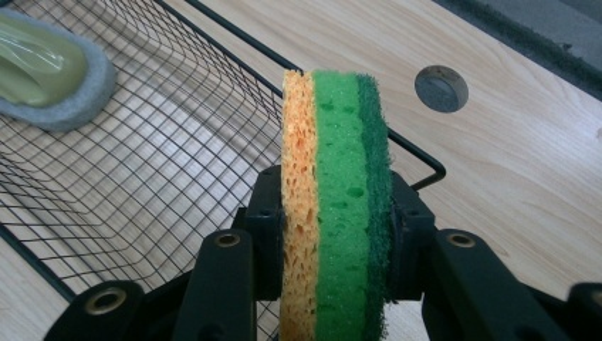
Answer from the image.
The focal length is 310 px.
shallower of the orange-and-green scouring sponge at [334, 206] and the spot at pixel [523, 237] ... orange-and-green scouring sponge at [334, 206]
the spot at pixel [438, 310] distance to camera (millimetres) ... 68
foreground pick, the spot at pixel [94, 122] vs the spot at pixel [425, 247] ... spot at pixel [425, 247]
distance from the spot at pixel [425, 247] to the orange-and-green scouring sponge at [334, 206] (millimetres) ... 24
the spot at pixel [213, 169] z-depth (millimetres) ... 239
distance from camera to the spot at pixel [137, 112] (millimetres) ... 250
the spot at pixel [137, 112] ↔ the spot at pixel [213, 169] distance (millimetres) ... 81
